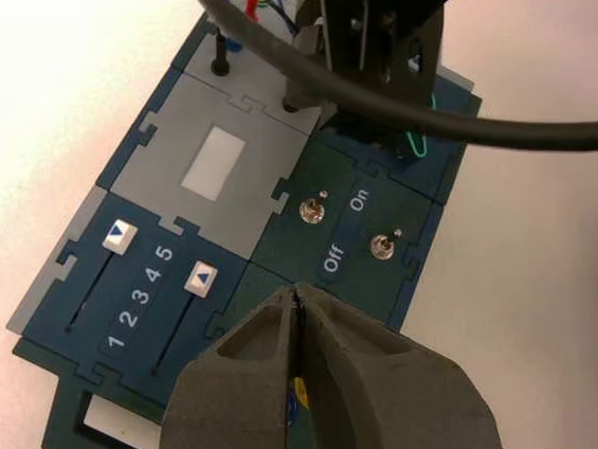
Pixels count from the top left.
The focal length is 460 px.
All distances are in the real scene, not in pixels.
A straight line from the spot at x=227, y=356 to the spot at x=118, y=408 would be 9.2 inches long.
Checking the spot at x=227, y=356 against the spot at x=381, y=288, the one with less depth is the spot at x=227, y=356.
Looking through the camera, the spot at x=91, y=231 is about 10.7 inches away.
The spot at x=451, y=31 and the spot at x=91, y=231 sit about 16.2 inches from each other.
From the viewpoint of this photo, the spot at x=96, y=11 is 15.7 inches away.
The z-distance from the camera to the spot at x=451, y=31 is 19.2 inches.
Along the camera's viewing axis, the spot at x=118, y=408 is 11.0 inches out.
